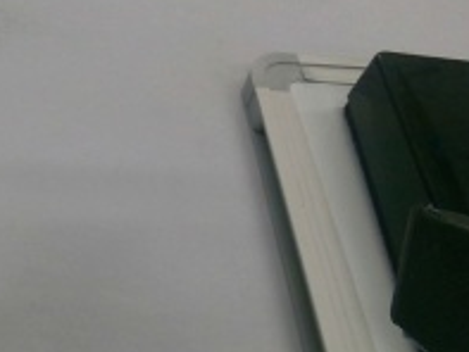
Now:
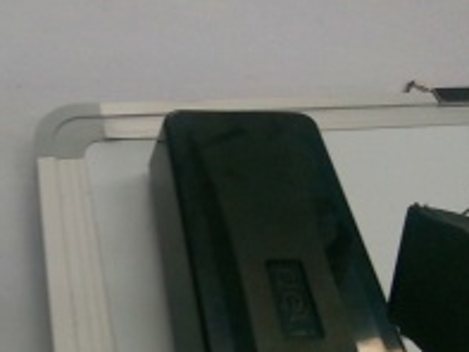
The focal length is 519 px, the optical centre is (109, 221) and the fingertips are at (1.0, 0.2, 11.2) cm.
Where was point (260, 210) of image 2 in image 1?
[458, 122]
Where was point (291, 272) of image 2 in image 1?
out of view
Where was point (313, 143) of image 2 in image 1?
out of view
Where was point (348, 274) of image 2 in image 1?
out of view
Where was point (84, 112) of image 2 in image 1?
[285, 59]
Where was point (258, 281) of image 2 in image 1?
[463, 166]
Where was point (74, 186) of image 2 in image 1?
[286, 110]
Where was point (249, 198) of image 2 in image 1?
[449, 113]
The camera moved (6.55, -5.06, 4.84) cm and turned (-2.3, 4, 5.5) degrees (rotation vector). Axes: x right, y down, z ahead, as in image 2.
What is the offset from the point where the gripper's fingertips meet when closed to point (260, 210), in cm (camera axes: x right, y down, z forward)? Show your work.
In image 1: (458, 122)
Lens distortion: small
Corrected for the turn = (458, 122) rotated by (2.3, -4, -5.5) degrees = (399, 75)
Disparity in x = 399 - 260 = 139 px
Pixels from centre = 399 - 109 = 290 px
Depth = (focal length · move right - pixels from centre · move ahead) / disparity = (519 · 6.55 - 290 · 4.84) / 139 = (3399.45 - 1403.6) / 139 = 1995.85 / 139 = 14.4 cm
Right of the camera = (x - centre x) · depth / focal length = (260 - 109) · 14.4 / 519 = 4.2 cm
Down from the camera = (y - centre y) · depth / focal length = (210 - 221) · 14.4 / 519 = -0.3 cm
Offset = (right, down, depth) - fingertips = (4.2, -0.3, 14.4) - (1.0, 0.2, 11.2) = (3.2, -0.5, 3.2) cm
Would the fingertips close on that exact spot? no
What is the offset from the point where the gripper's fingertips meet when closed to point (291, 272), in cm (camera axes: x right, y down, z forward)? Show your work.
In image 1: out of view, so can't triangulate
Estimated depth ≈ 13.1 cm
Right of the camera = (x - centre x) · depth / focal length = (291 - 109) · 13.1 / 519 = 4.6 cm
Down from the camera = (y - centre y) · depth / focal length = (272 - 221) · 13.1 / 519 = 1.3 cm
Offset = (right, down, depth) - fingertips = (4.6, 1.3, 13.1) - (1.0, 0.2, 11.2) = (3.6, 1.1, 1.9) cm
Would the fingertips close on that exact spot? no
